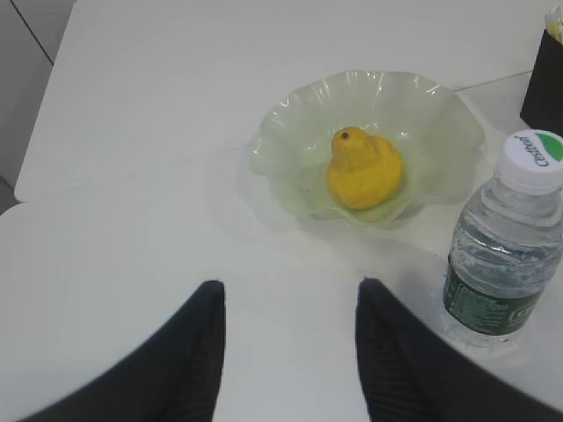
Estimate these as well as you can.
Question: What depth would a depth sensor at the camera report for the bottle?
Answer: Looks like 9.7 in.

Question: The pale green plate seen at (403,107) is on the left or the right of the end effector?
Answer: Pretty sure it's right.

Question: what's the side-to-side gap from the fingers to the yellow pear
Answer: 2.8 in right, more or less.

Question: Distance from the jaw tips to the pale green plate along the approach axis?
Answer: Still 15.1 in.

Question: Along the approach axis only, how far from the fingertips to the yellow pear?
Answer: 10.7 in from the fingertips.

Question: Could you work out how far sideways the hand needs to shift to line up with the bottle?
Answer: About 4.9 in right.

